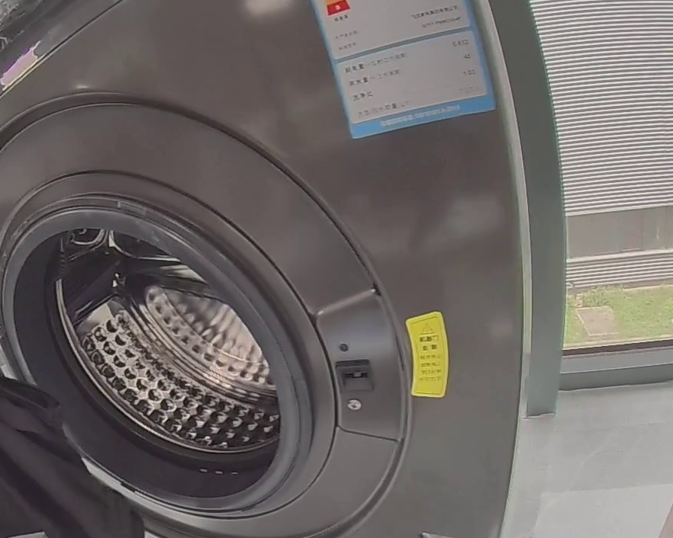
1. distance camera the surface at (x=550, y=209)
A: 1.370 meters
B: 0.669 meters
B: 0.669 meters
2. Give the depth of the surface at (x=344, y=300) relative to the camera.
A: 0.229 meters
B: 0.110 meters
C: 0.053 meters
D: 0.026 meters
A: 0.229 meters
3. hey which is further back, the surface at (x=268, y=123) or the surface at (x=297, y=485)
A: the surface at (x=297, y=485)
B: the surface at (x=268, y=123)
A: the surface at (x=297, y=485)
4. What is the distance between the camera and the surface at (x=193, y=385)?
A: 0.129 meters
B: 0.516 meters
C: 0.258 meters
B: 0.516 meters
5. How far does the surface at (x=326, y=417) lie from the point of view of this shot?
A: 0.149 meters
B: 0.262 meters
B: 0.262 meters
